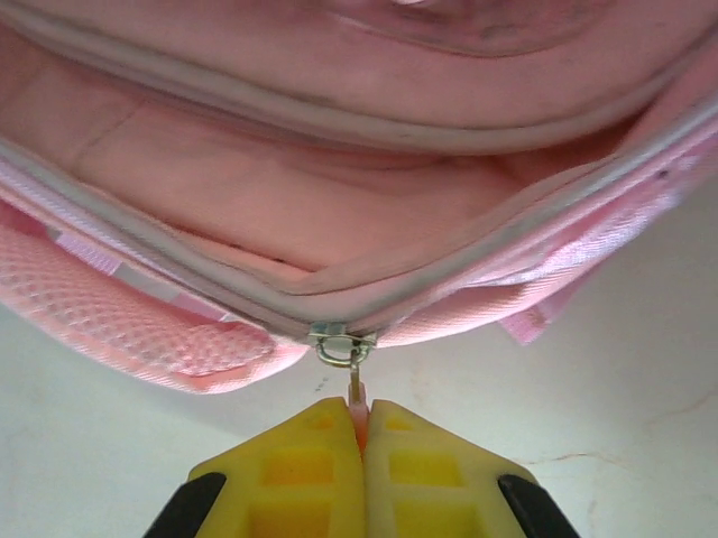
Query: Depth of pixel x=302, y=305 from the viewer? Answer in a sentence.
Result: Along the camera's viewing axis, pixel x=302, y=305 is 4.2 in out.
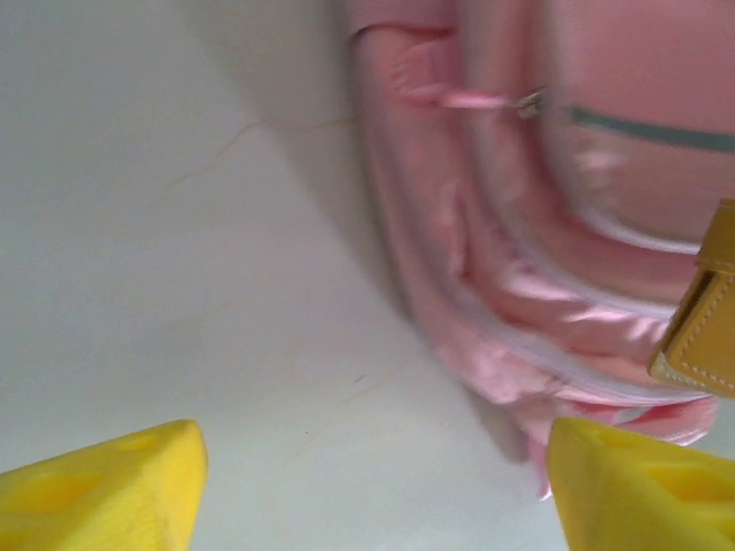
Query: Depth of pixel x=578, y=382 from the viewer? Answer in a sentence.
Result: Along the camera's viewing axis, pixel x=578, y=382 is 9.3 in out.
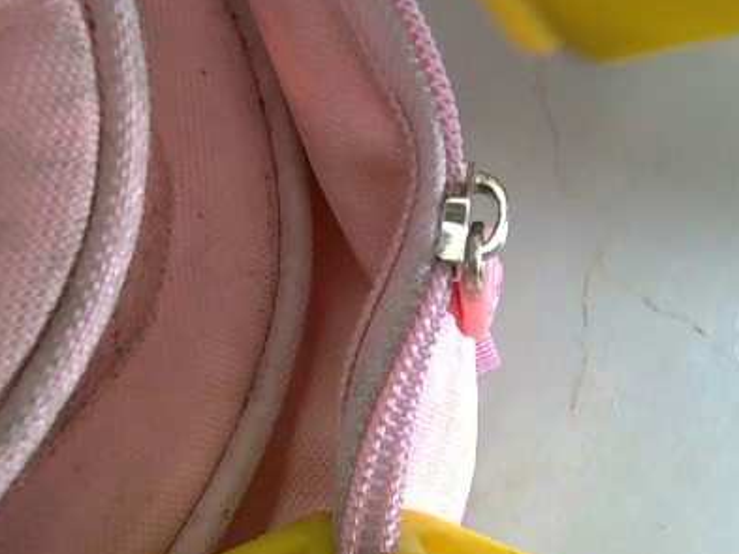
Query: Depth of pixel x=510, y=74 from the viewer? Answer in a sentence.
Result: Along the camera's viewing axis, pixel x=510, y=74 is 7.5 in out.
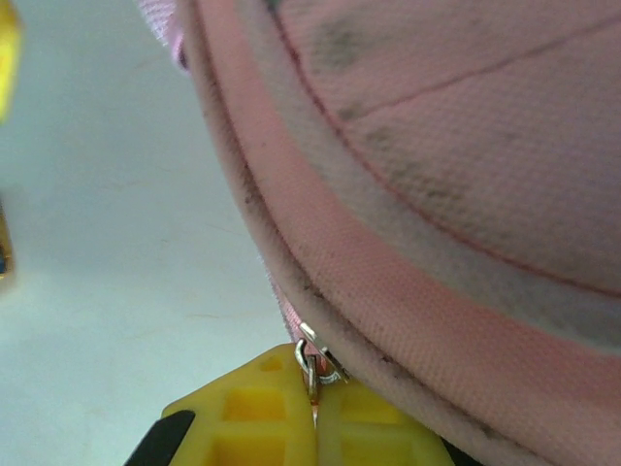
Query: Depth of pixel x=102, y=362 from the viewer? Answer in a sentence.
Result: Along the camera's viewing axis, pixel x=102, y=362 is 8.8 in out.
